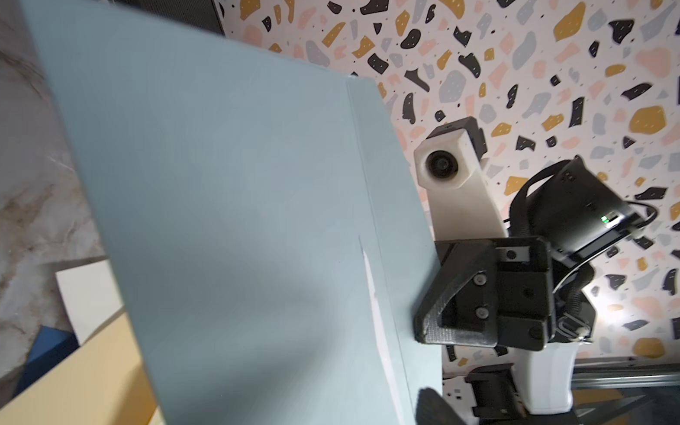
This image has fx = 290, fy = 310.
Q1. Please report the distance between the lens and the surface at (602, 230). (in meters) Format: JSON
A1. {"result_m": 0.226}

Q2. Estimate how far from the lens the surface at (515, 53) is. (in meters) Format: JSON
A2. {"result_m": 0.640}

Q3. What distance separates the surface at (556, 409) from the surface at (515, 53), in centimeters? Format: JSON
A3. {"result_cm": 60.1}

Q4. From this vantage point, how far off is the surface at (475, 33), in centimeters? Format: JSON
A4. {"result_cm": 63.6}

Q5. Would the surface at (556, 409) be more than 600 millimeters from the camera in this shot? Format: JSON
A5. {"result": false}

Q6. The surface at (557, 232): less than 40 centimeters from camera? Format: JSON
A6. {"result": true}

